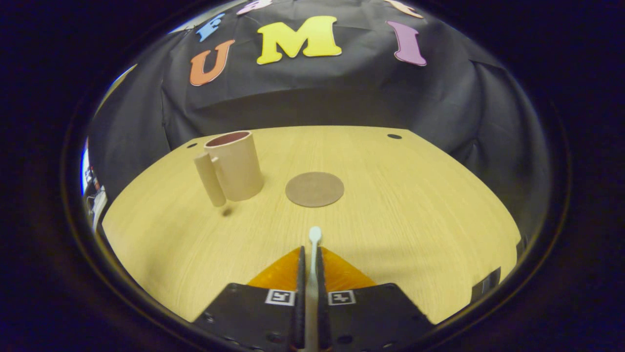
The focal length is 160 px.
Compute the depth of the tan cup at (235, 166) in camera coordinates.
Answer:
roughly 18.8 cm
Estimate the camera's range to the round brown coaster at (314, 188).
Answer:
roughly 24.3 cm
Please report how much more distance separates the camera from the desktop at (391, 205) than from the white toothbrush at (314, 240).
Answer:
roughly 4.8 cm
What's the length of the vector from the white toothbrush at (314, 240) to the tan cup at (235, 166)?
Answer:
roughly 14.3 cm
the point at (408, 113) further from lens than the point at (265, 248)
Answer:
yes
